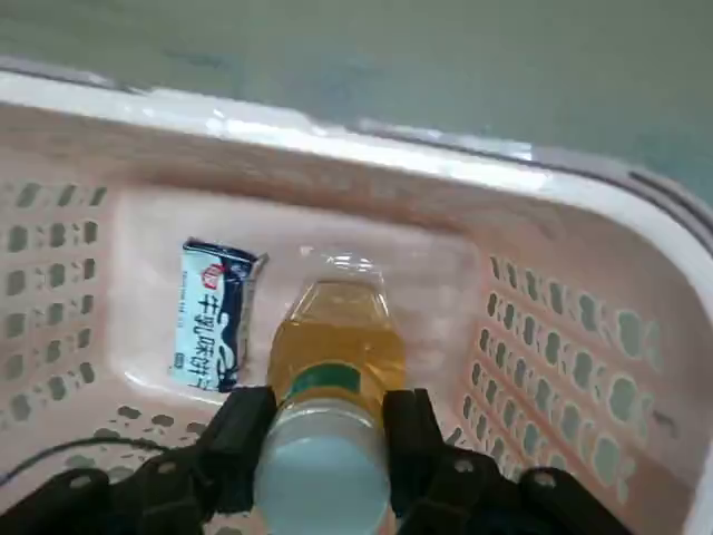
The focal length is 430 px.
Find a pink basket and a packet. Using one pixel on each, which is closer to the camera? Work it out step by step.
Pink basket: pixel (579, 368), depth ≈ 16.5 cm
Packet: pixel (211, 319), depth ≈ 25.8 cm
Comparison: 16.5 < 25.8
Answer: pink basket
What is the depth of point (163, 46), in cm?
25.7
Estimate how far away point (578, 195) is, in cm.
10.0
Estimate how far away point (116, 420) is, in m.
0.26
